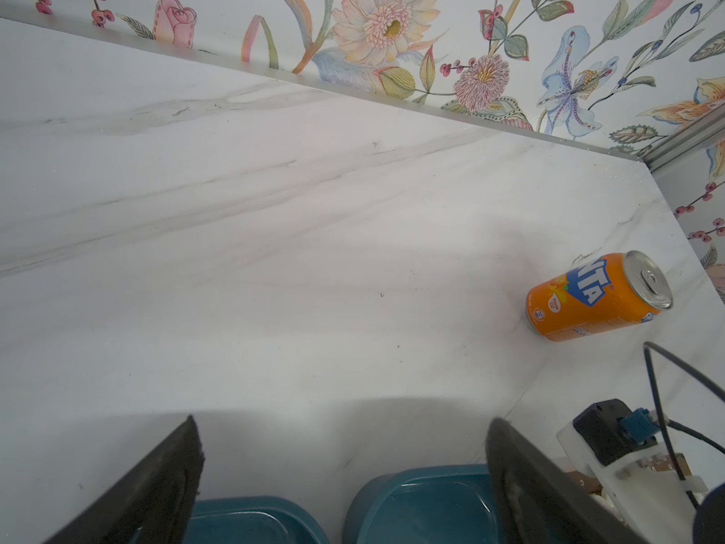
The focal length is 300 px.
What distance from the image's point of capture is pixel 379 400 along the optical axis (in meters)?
0.288

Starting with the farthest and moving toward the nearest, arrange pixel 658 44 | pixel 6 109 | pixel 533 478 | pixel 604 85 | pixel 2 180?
pixel 604 85 > pixel 658 44 > pixel 6 109 > pixel 2 180 > pixel 533 478

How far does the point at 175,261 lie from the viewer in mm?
271

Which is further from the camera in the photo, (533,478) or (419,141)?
(419,141)

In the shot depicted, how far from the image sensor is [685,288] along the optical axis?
0.522 m

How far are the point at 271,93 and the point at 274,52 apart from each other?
77 millimetres

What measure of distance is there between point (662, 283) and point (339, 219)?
0.316m

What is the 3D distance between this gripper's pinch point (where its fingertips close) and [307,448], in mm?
185

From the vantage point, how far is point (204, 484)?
22.1 centimetres

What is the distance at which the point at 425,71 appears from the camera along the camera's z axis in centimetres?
47.2

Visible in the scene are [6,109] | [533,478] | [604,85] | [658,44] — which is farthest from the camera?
[604,85]

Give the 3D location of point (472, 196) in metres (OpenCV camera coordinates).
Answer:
(0.154, -0.100, 0.438)

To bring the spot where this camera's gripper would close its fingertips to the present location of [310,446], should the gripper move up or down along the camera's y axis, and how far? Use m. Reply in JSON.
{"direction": "down", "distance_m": 0.086}

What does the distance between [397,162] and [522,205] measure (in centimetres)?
20.3

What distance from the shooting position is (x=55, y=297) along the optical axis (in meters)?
0.229

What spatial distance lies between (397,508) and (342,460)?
57 millimetres

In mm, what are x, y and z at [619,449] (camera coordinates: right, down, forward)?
(175, 113, 222)

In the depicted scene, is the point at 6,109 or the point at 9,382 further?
the point at 6,109

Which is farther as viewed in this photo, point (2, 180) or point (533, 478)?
point (2, 180)

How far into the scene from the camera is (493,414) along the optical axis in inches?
12.71

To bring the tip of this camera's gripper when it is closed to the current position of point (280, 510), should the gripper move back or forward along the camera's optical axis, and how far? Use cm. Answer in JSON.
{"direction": "forward", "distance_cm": 8.3}

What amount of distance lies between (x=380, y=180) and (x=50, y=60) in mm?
380

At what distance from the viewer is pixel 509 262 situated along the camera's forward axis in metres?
0.413

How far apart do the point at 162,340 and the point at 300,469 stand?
0.150m

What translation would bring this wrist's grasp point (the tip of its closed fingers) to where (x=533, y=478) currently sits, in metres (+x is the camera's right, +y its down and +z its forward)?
(0.047, -0.003, -0.019)

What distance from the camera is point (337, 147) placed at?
0.389m

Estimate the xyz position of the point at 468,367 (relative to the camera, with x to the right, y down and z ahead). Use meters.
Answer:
(0.111, 0.094, 0.333)
